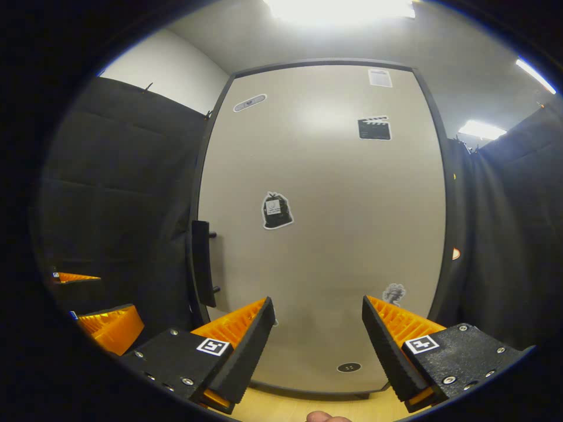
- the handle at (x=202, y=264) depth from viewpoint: 10 in
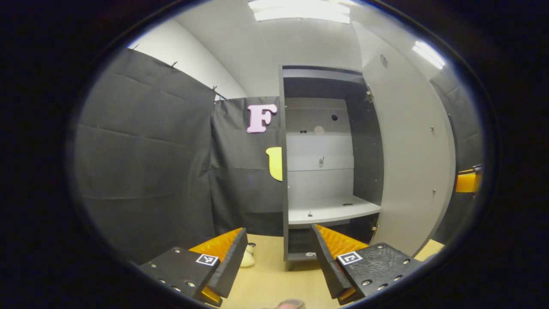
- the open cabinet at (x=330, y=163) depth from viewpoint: 26 in
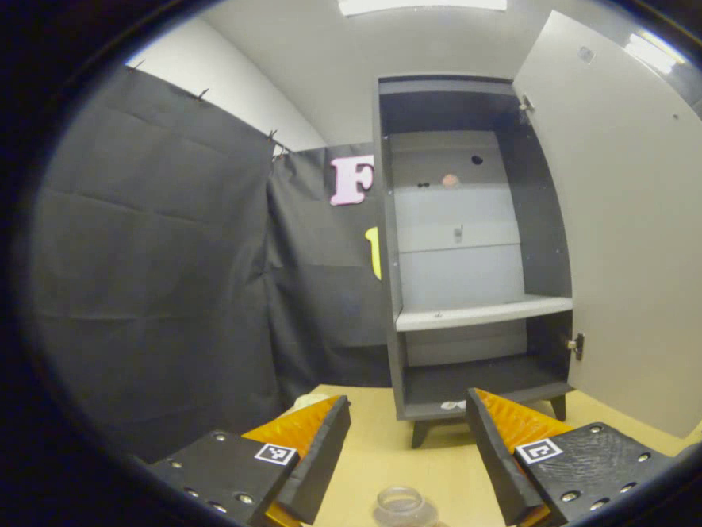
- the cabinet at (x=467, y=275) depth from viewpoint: 26 in
